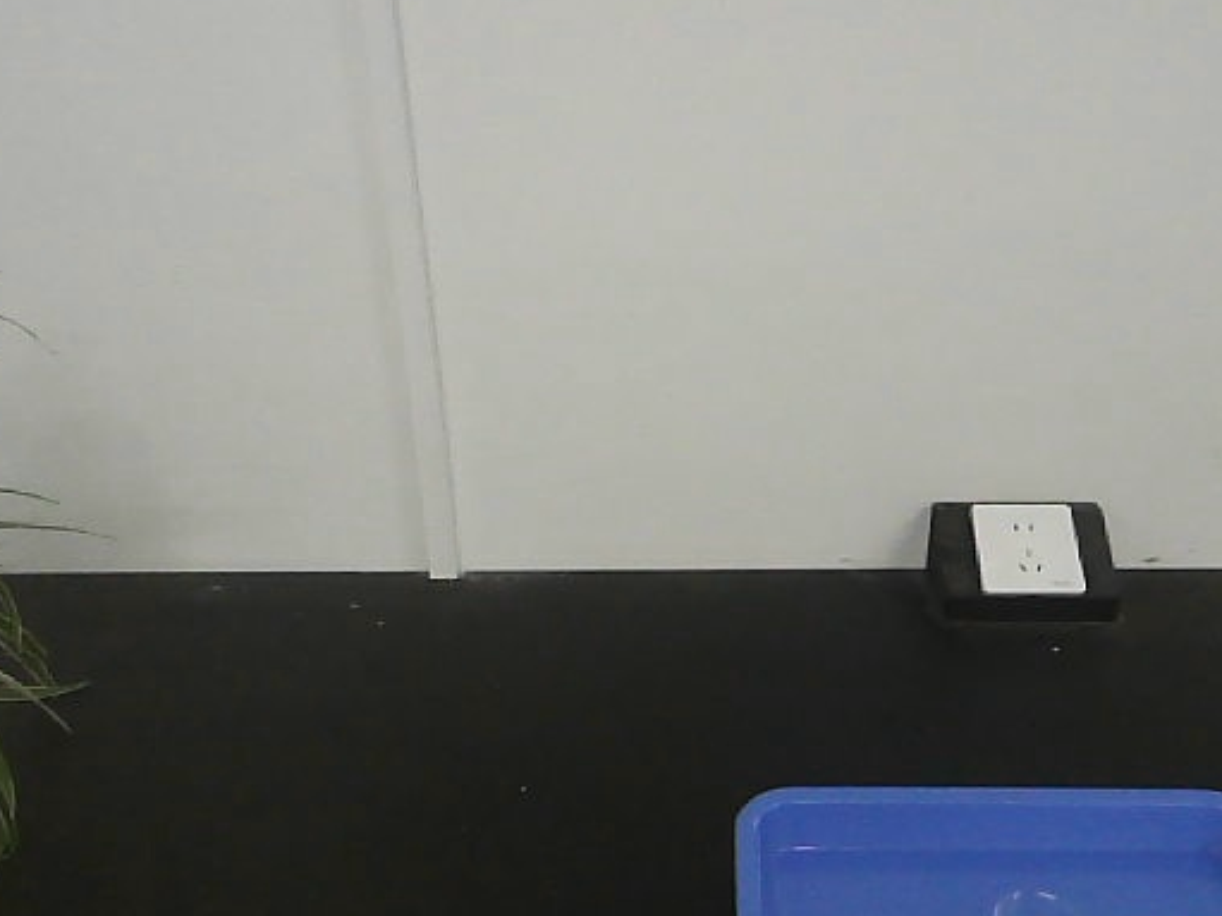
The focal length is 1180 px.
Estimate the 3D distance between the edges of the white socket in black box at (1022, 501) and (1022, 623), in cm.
11.0
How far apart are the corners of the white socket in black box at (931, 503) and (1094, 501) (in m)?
0.143
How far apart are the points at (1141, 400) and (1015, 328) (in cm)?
13.5
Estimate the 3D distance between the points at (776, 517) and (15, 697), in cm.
61.1
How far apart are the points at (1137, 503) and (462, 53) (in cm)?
67.7
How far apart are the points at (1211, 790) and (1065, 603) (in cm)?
25.3
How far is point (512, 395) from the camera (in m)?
0.998
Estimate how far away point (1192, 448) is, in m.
1.030
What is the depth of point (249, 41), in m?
0.879
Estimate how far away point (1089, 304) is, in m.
0.969
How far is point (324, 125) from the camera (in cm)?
90.8
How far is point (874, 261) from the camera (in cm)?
95.2
